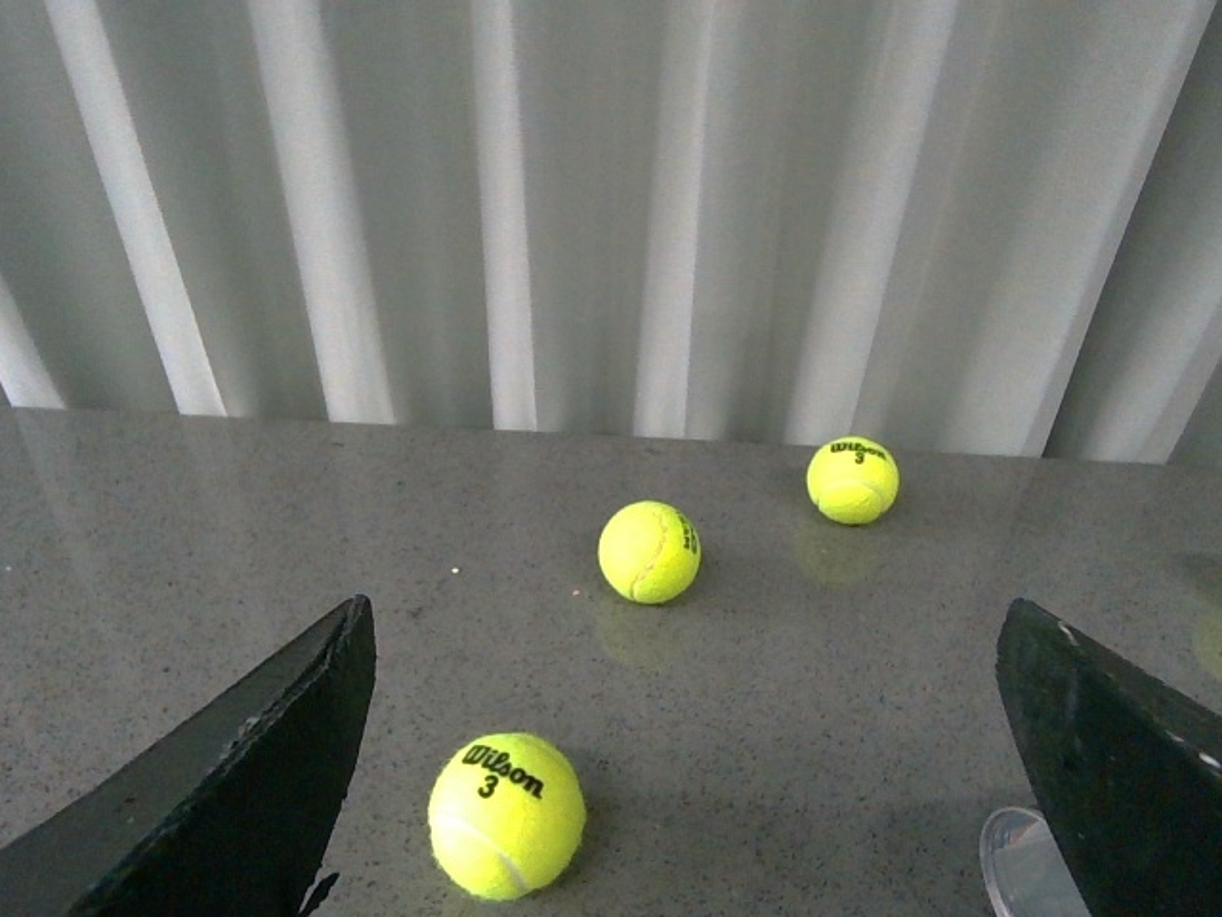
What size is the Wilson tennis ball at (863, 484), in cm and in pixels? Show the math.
Physical size ≈ 6.7 cm
Edges: (812, 459), (892, 499)
Size in the image = √((892 − 812)² + (499 − 459)²) = 89 px
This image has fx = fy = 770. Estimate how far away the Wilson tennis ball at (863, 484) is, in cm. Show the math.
Distance = focal length × physical size / size in the image = 770 × 6.7 / 89 = 58.0 cm
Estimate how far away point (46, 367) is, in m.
0.692
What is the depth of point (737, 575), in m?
0.544
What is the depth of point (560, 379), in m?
0.695
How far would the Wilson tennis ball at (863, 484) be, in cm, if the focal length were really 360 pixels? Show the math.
Distance = focal length × physical size / size in the image = 360 × 6.7 / 89 = 27.1 cm
